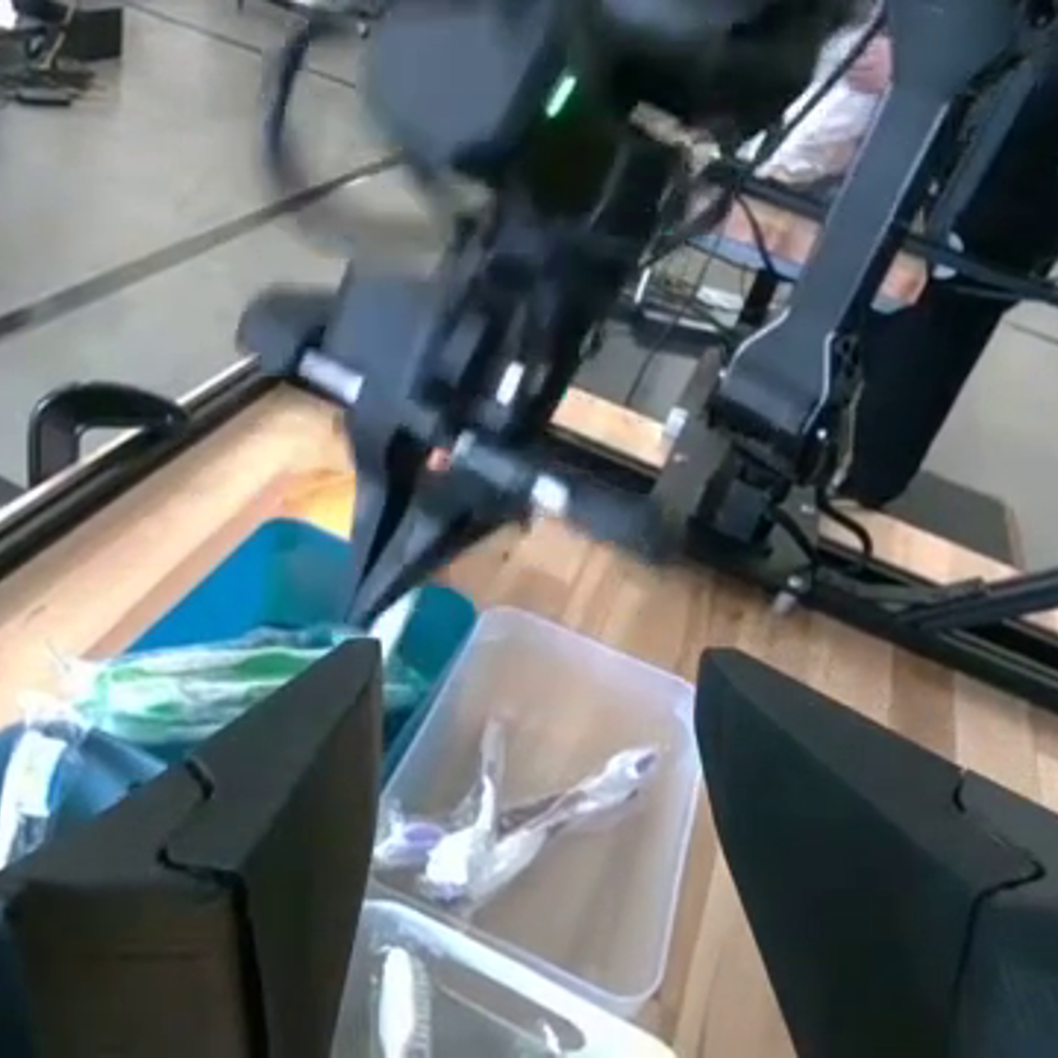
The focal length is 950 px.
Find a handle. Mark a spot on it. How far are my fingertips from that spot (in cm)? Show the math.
Where the fingertips would meet: at (543, 702), depth: about 11.0 cm
Handle: at (86, 407), depth: about 61.2 cm
Ahead = object depth - fingertip depth = 61.2 - 11.0 = 50.2 cm
Right of the fingertips: about -24.8 cm
Down from the fingertips: about -10.3 cm
Straight-line distance = sqrt(ahead^2 + right^2 + down^2) = sqrt(50.2^2 + (-24.8)^2 + (-10.3)^2) = 56.9 cm
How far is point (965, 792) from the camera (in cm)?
7.0
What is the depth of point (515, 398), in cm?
32.8
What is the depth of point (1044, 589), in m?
0.620
